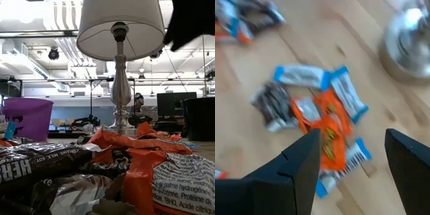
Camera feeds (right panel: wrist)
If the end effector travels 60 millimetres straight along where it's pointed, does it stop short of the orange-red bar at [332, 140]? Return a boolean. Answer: True
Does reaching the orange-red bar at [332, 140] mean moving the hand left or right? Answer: left
